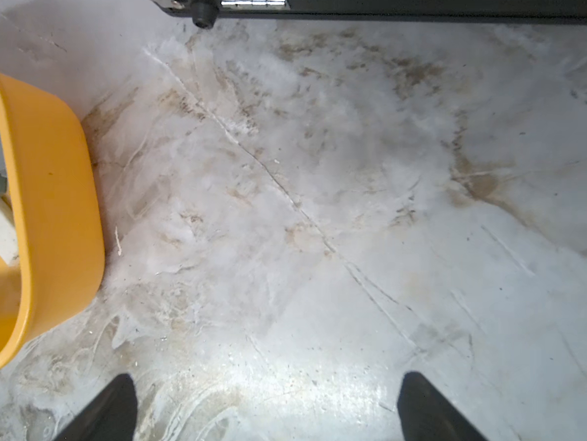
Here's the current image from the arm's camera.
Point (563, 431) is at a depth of 17.2 cm.
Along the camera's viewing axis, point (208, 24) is 17.2 cm out.
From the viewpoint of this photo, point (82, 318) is 22.8 cm away.
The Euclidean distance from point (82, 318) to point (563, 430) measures 28.1 cm.
